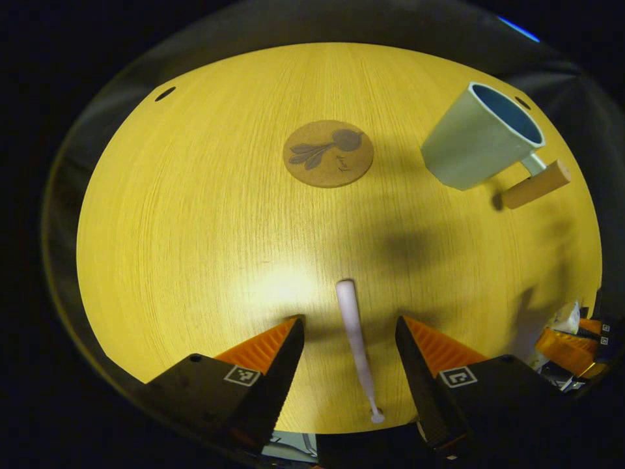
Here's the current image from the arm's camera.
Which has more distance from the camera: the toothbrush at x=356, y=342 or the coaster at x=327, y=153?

The coaster

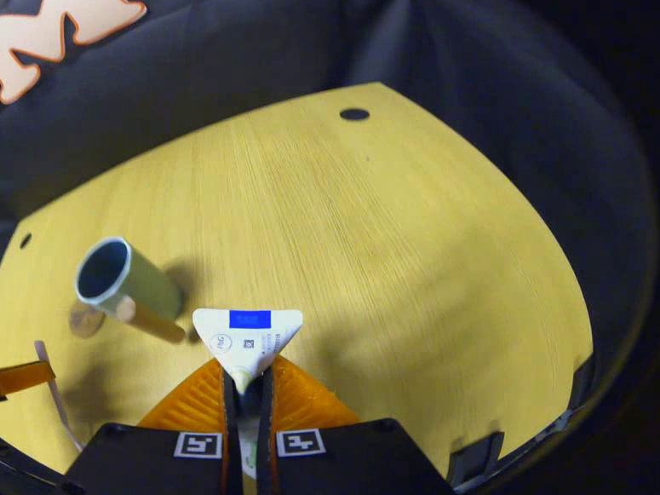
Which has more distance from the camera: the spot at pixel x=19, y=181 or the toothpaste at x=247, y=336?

The spot at pixel x=19, y=181

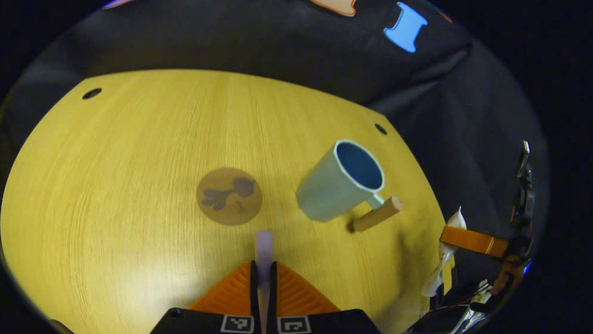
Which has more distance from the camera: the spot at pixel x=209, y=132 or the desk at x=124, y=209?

The spot at pixel x=209, y=132

